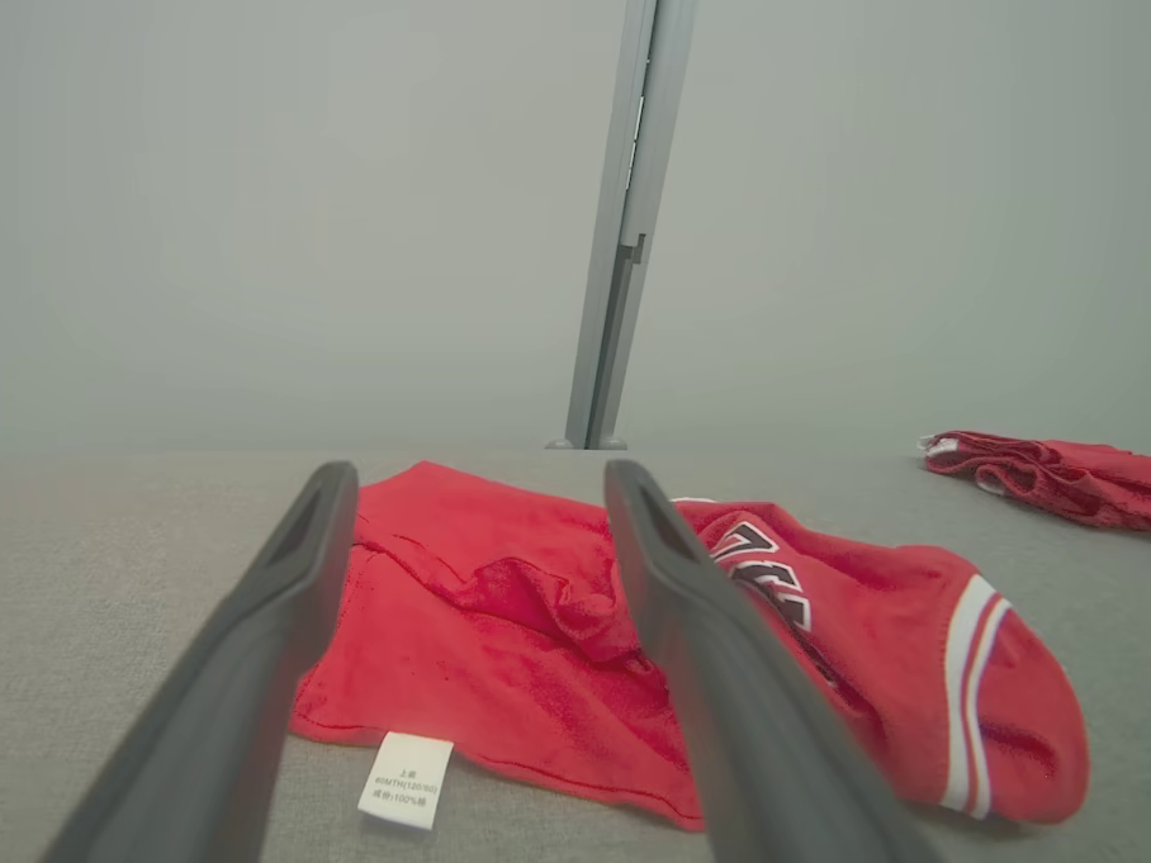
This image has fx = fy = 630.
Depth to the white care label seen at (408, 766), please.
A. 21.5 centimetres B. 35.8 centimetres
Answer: A
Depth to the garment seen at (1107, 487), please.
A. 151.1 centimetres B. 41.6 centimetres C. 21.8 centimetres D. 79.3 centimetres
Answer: B
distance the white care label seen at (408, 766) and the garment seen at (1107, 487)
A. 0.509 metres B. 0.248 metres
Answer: A
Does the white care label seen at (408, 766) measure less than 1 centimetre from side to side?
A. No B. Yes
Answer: A
